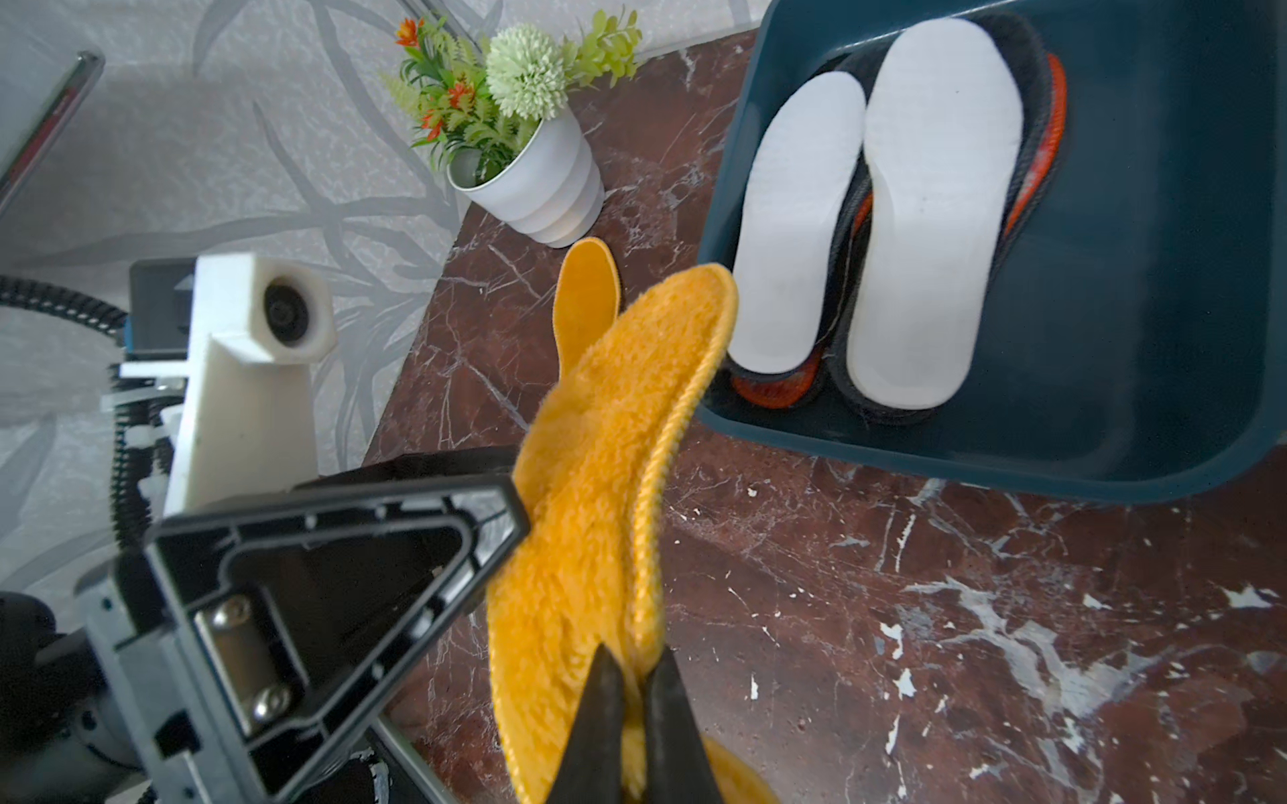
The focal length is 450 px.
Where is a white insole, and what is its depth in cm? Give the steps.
Position in the image: (806, 157)
Edge pixels: (743, 209), (834, 230)
Size in the image = √((834 − 743)² + (230 − 209)²) = 93 px
Physical size ≈ 6.4 cm
Distance = focal length × physical size ÷ size in the image = 450 × 6.4 ÷ 93 = 31.0 cm
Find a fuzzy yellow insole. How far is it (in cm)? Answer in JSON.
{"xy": [574, 593], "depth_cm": 9.5}
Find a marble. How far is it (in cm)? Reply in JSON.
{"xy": [932, 640], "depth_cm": 24.3}
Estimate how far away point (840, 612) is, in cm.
26.8
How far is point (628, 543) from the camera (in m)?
0.09
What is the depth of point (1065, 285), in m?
0.26
